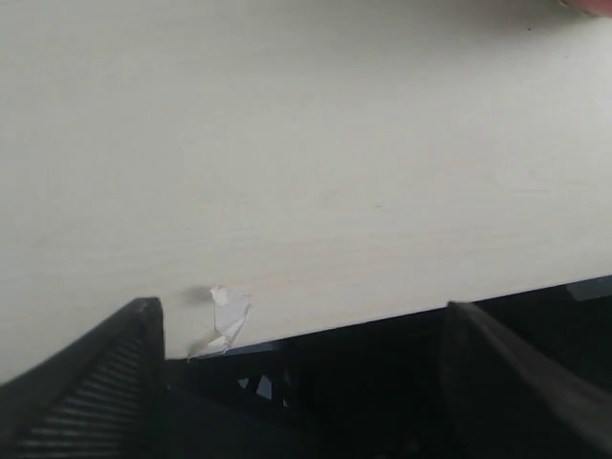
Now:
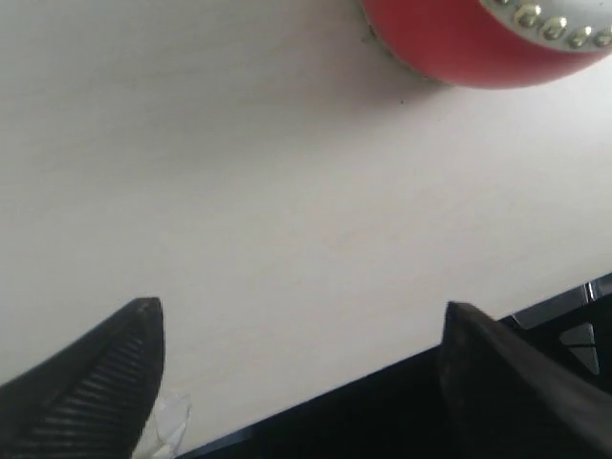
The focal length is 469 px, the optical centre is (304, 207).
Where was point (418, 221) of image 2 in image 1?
[516, 164]
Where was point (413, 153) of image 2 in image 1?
[529, 88]
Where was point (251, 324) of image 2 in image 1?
[321, 239]
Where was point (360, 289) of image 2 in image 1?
[438, 225]
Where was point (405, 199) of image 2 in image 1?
[508, 138]
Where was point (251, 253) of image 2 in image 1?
[334, 168]
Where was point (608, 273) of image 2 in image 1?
out of view
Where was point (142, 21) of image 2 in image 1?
out of view
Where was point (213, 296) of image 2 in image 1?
[289, 204]
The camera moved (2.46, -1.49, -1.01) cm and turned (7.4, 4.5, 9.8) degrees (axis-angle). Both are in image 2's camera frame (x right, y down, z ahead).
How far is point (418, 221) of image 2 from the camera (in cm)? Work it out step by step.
In image 1: (516, 164)
Lens distortion: small
With the camera's turn undone = (516, 164) rotated by (-7.4, -4.5, -9.8) degrees = (467, 194)
Shift in x = 467 - 418 = 49 px
Pixels from centre = 467 - 304 = 163 px
Depth = (focal length · move right - pixels from centre · move ahead) / shift = (469 · 2.46 - 163 · (-1.01)) / 49 = (1153.74 - (-164.63)) / 49 = 1318.37 / 49 = 26.9 cm
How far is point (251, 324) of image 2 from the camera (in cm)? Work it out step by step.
In image 1: (321, 239)
Lens distortion: small
With the camera's turn undone = (321, 239) rotated by (-7.4, -4.5, -9.8) degrees = (295, 300)
Shift in x = 295 - 251 = 44 px
Pixels from centre = 295 - 304 = -9 px
Depth = (focal length · move right - pixels from centre · move ahead) / shift = (469 · 2.46 - (-9) · (-1.01)) / 44 = (1153.74 - 9.09) / 44 = 1144.65 / 44 = 26.0 cm
